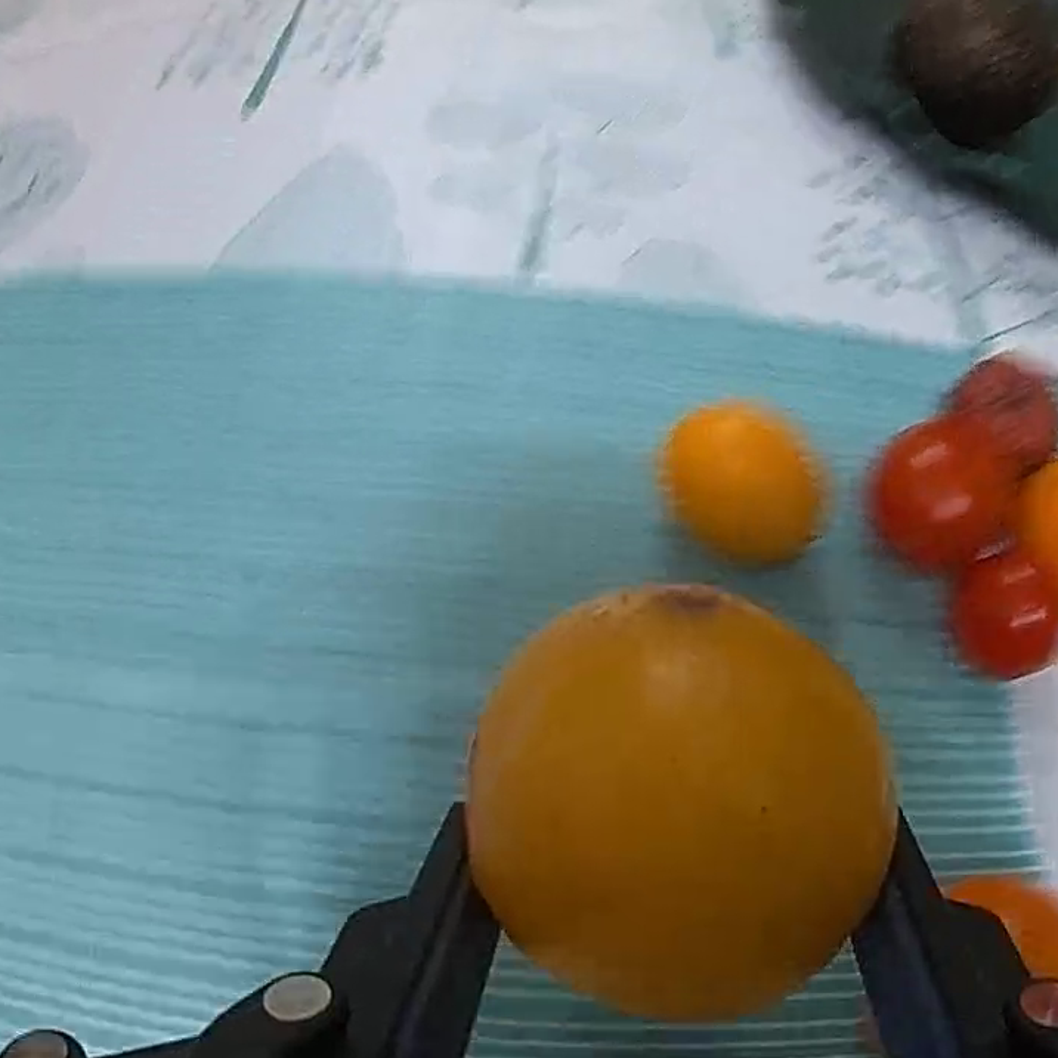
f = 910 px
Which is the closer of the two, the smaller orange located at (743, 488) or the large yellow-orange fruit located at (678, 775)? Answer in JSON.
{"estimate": "large yellow-orange fruit"}
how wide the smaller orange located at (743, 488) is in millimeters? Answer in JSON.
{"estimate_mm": 36}
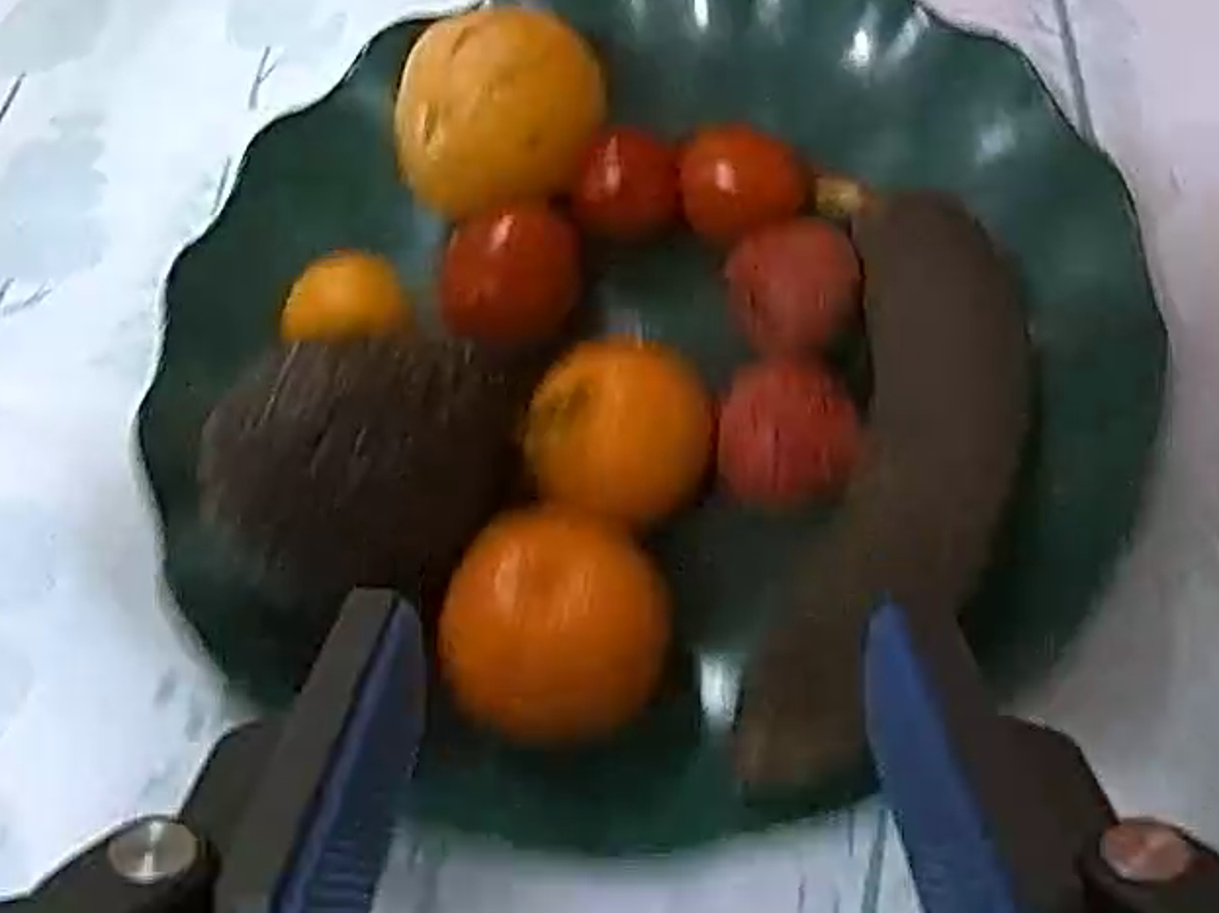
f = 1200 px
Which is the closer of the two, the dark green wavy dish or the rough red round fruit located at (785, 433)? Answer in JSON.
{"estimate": "rough red round fruit"}
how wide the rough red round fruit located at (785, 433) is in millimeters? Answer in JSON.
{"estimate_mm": 30}
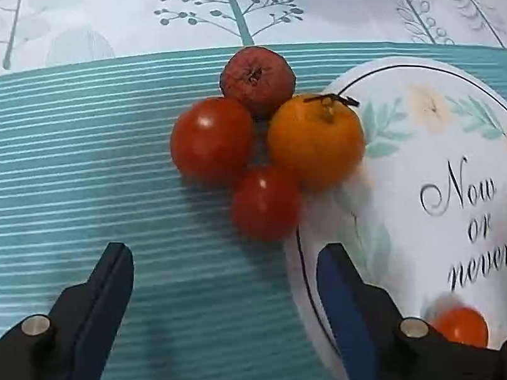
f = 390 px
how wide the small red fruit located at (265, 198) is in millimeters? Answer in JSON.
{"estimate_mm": 25}
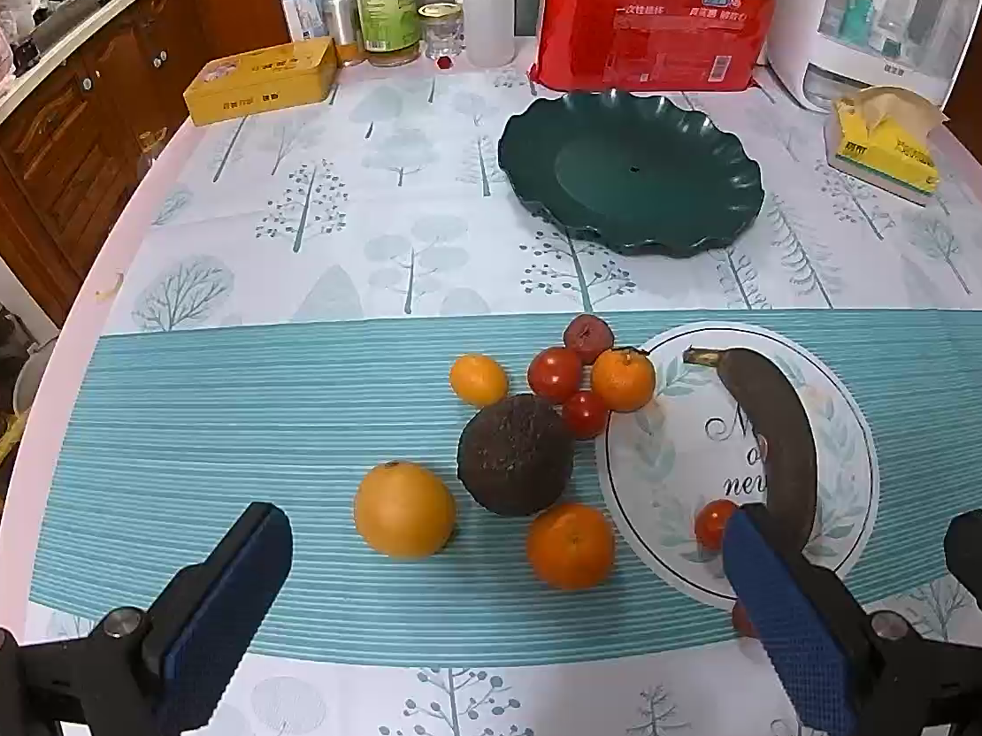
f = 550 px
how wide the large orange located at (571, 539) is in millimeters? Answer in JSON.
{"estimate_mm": 44}
